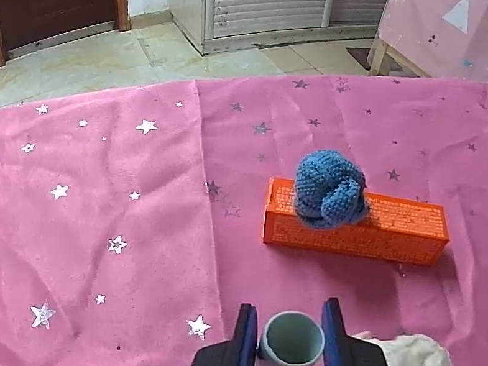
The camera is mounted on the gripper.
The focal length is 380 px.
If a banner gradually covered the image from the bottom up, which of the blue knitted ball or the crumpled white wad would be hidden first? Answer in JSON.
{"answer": "the crumpled white wad"}
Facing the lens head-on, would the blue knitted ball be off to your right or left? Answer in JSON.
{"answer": "left"}
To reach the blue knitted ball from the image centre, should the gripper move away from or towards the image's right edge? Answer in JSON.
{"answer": "towards"}
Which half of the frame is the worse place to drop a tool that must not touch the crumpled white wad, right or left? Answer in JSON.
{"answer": "right"}
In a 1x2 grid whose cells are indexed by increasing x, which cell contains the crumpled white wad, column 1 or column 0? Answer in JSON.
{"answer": "column 1"}
